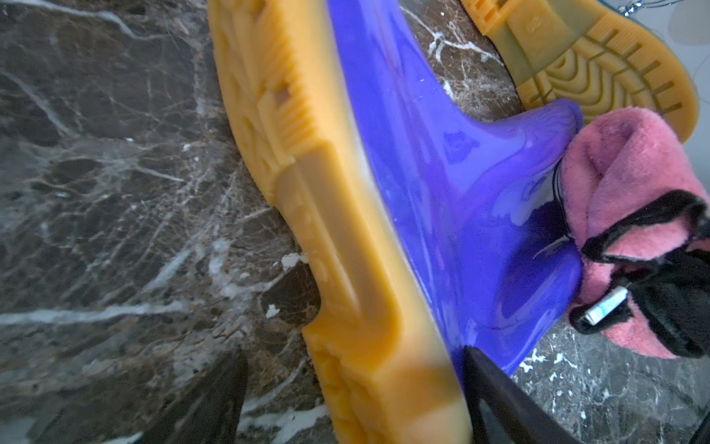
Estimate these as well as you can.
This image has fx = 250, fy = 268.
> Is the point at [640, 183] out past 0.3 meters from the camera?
no
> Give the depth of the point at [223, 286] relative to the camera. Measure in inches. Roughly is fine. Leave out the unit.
4
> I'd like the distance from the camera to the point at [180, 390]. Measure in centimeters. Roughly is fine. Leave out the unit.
9
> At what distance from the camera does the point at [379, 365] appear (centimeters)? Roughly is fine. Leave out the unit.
7
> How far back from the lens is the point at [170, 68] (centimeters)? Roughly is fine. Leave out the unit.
12
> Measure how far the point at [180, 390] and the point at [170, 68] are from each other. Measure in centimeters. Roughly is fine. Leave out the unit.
13
